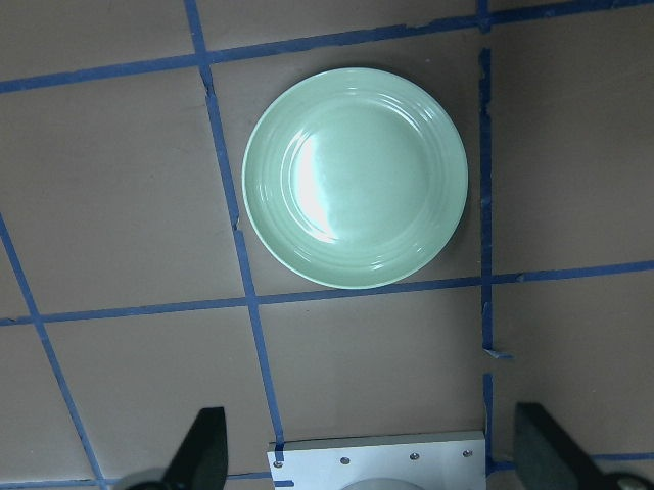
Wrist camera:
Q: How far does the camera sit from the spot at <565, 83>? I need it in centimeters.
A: 40.1 cm.
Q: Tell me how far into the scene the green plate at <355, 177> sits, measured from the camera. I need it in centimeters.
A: The depth is 43.8 cm.
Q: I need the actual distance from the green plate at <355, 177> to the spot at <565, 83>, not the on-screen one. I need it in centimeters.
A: Approximately 19.6 cm.
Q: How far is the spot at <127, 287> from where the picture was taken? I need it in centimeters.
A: About 49.7 cm from the camera.
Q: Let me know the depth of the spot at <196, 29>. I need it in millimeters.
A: 401 mm or so.
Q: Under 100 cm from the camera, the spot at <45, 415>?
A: yes
